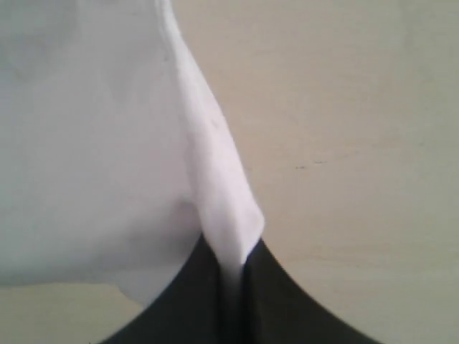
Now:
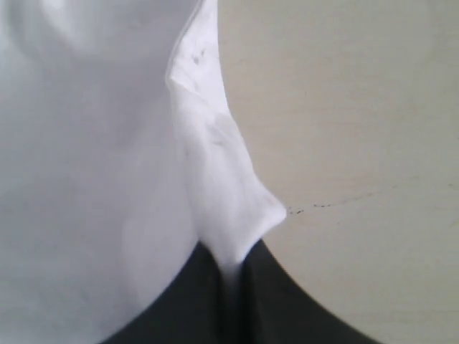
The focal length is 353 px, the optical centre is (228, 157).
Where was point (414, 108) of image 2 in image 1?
[391, 89]
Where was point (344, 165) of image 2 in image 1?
[339, 133]
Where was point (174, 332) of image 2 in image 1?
on the gripper
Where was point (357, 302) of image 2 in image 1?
[352, 240]
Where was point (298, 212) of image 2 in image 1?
[304, 170]
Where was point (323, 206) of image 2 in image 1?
[323, 165]
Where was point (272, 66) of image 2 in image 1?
[282, 58]
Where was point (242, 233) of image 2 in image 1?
moved
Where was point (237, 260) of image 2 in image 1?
moved
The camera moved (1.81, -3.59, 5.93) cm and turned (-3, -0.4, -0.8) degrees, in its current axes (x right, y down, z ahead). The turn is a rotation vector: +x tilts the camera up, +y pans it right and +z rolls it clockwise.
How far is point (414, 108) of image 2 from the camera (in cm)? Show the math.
Match in image 1: (391, 89)
Lens distortion: small
With the camera's turn undone = (391, 89) rotated by (3, 0.4, 0.8) degrees = (397, 72)
Parallax in y = 72 - 108 = -36 px
Pixels from centre = 72 - 157 = -85 px
Depth = (focal length × move down - pixels from centre × move ahead) / parallax = (353 × (-3.59) - (-85) × 5.93) / (-36) = (-1267.27 - (-504.05)) / (-36) = -763.22 / (-36) = 21.2 cm
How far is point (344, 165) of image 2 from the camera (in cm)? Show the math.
Match in image 1: (339, 133)
Lens distortion: small
With the camera's turn undone = (339, 133) rotated by (3, 0.4, 0.8) degrees = (343, 116)
Parallax in y = 116 - 165 = -49 px
Pixels from centre = 116 - 157 = -41 px
Depth = (focal length × move down - pixels from centre × move ahead) / parallax = (353 × (-3.59) - (-41) × 5.93) / (-49) = (-1267.27 - (-243.13)) / (-49) = -1024.14 / (-49) = 20.9 cm
